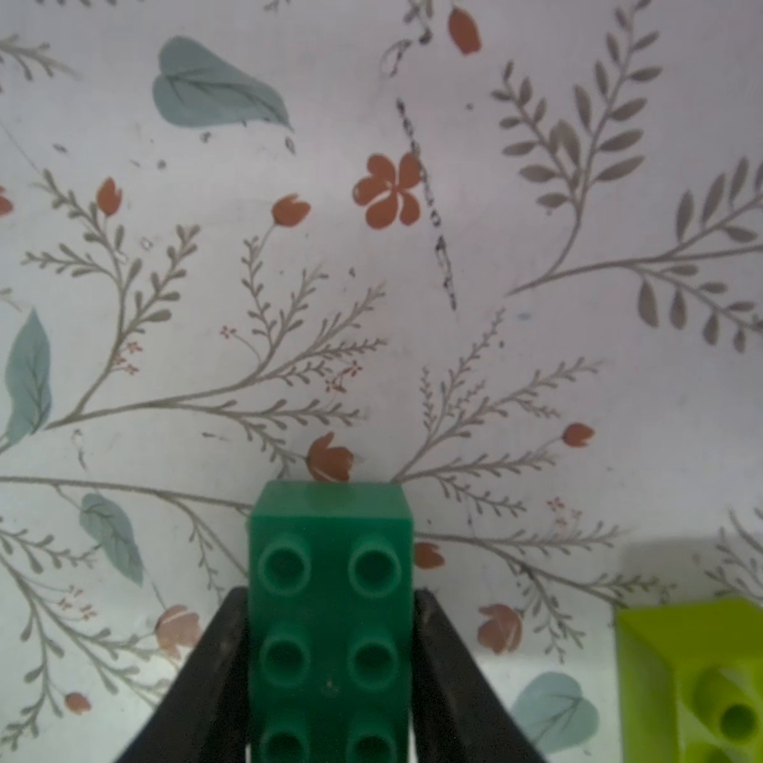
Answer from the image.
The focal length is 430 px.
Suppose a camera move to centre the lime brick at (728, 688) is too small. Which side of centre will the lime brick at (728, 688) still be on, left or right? right
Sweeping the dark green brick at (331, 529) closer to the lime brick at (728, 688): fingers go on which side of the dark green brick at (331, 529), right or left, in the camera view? left
